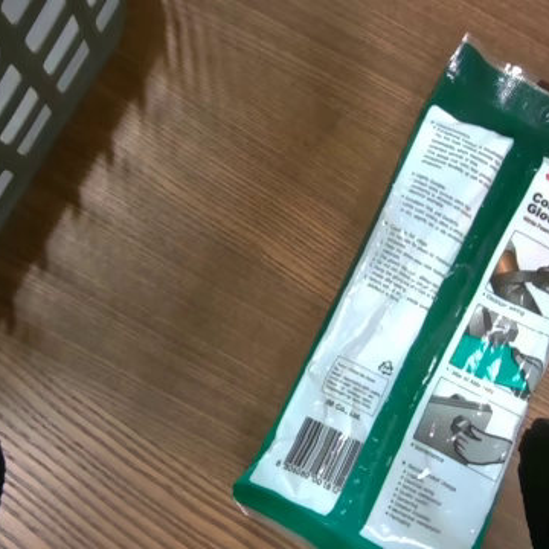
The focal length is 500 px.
Operator: With the gripper camera view in mind, would the printed barcode be wider than 0.08 m? Answer yes or no.
Robot: No
Operator: Does the green pack have to move left or right to be centred horizontally in the picture?
Robot: Left
